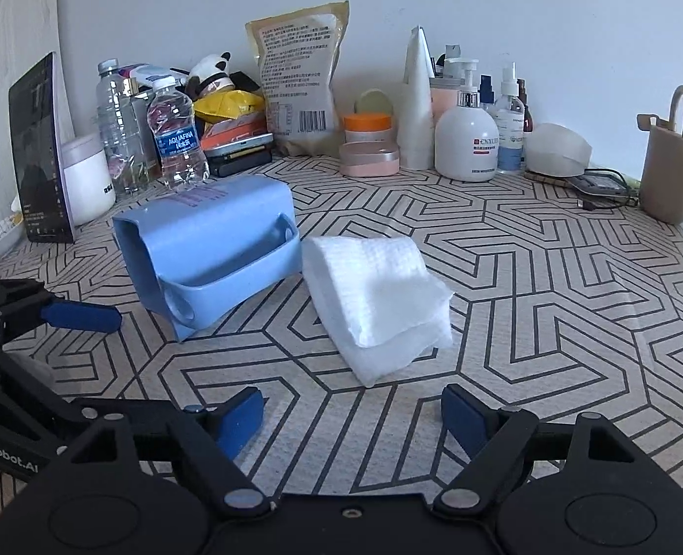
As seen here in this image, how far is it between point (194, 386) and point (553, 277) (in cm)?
24.3

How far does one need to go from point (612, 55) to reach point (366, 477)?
1.982 ft

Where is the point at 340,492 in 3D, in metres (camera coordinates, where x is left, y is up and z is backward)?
(0.001, -0.083, -0.125)

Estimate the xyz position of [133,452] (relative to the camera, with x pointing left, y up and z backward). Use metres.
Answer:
(0.045, -0.036, -0.063)

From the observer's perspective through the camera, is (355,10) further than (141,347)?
Yes

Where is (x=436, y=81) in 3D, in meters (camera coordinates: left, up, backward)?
(-0.112, 0.239, -0.389)

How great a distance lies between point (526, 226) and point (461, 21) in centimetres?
36.6

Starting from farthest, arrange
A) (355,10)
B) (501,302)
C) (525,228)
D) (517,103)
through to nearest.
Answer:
(355,10), (517,103), (525,228), (501,302)

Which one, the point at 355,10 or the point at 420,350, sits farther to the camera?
the point at 355,10

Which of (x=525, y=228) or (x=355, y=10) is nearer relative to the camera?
(x=525, y=228)

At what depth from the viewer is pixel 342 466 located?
13.5 cm

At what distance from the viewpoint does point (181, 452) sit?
7.1 centimetres

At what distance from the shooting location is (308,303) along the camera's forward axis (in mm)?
226

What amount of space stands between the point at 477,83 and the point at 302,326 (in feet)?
1.123

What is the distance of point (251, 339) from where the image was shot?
204 millimetres

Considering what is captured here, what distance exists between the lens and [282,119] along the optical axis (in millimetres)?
492

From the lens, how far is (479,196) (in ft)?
1.170

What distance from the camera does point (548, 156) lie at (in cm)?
36.7

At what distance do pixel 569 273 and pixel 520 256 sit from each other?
1.61 inches

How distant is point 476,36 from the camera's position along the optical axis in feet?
1.426

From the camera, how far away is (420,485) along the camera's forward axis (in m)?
0.124

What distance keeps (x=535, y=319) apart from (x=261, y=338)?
0.534 ft

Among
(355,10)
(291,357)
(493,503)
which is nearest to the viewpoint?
(493,503)
